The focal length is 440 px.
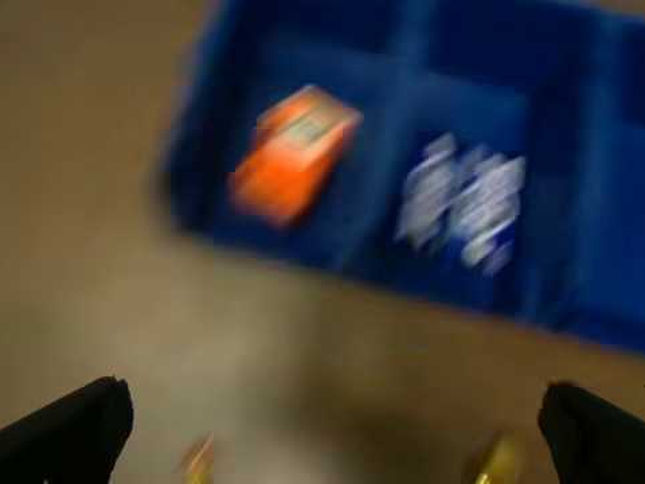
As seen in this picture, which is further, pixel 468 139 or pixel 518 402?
pixel 468 139

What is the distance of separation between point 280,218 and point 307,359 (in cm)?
8.5

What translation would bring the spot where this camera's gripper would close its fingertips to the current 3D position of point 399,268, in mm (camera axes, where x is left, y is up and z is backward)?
(-39, 17, -148)

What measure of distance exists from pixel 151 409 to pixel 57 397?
0.05 meters

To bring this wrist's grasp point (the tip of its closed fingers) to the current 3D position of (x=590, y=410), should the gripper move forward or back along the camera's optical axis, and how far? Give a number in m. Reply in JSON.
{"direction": "back", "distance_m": 0.018}

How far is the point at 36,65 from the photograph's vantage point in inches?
11.65

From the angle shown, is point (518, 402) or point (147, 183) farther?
point (147, 183)

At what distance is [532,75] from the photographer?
0.27 metres

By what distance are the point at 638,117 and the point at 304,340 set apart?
0.26m

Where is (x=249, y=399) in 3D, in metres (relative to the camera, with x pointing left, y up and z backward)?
(0.042, -0.090, -0.252)

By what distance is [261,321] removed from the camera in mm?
263

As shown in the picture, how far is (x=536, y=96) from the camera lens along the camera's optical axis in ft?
0.88

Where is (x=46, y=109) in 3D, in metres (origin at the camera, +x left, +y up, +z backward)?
(0.177, 0.085, -0.289)

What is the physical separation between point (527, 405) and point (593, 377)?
4.6cm

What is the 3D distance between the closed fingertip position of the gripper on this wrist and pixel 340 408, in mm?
166

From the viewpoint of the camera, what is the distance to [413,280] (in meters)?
0.24

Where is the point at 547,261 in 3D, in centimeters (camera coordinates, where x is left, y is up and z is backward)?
(-11.0, -0.9, -21.0)

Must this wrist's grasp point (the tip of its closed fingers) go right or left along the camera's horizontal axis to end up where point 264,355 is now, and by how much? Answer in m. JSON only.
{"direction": "left", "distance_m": 0.038}

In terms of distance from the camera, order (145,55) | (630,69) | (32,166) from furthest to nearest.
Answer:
(145,55) → (32,166) → (630,69)

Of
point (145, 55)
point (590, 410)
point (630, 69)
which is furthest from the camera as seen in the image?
point (145, 55)

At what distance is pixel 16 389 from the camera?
9.84 inches

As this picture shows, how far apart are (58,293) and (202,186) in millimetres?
106

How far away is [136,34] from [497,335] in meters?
0.31

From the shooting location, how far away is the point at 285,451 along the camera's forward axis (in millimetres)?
246

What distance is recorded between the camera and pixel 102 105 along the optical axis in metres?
0.29

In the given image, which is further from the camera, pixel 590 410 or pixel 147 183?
pixel 147 183

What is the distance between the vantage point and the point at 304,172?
0.779 feet
